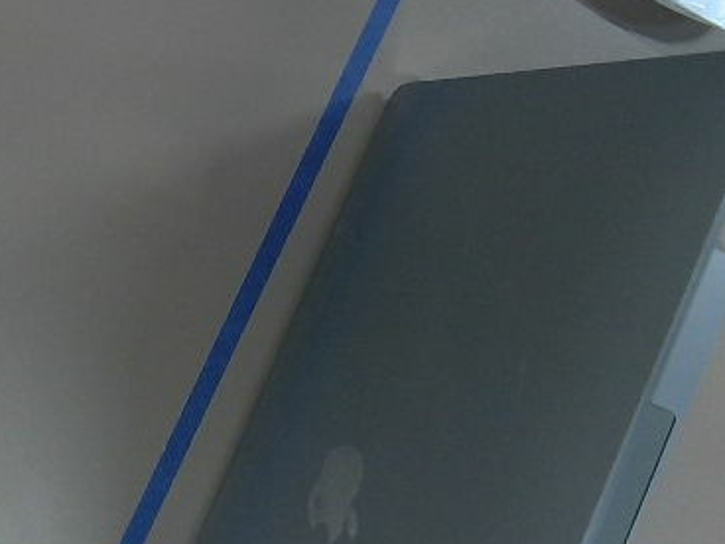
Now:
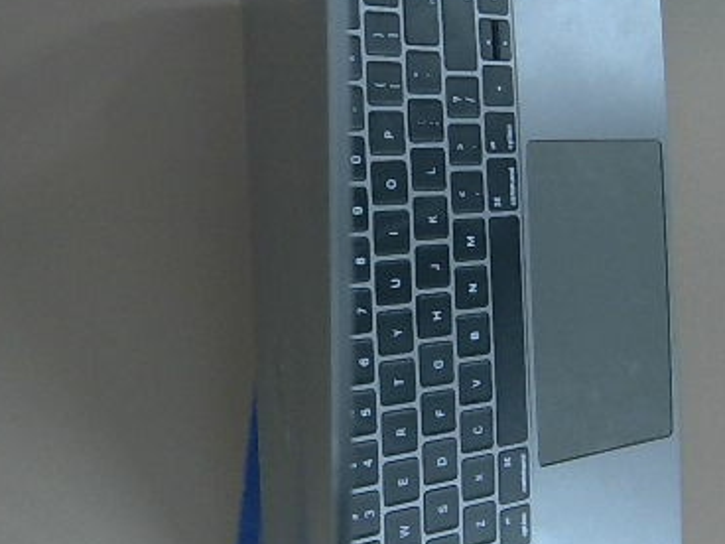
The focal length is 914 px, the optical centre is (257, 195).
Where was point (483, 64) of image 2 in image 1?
moved
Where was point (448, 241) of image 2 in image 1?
moved
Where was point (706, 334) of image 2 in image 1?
hidden
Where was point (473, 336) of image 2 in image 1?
moved
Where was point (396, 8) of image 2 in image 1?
moved
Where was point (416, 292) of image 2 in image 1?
moved
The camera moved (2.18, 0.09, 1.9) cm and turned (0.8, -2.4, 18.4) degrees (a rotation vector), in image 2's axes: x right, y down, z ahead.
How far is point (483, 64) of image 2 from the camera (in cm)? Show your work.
In image 1: it moved, so can't triangulate
Depth ≈ 35.4 cm
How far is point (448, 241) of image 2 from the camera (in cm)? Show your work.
In image 1: it moved, so can't triangulate
Depth ≈ 34.8 cm
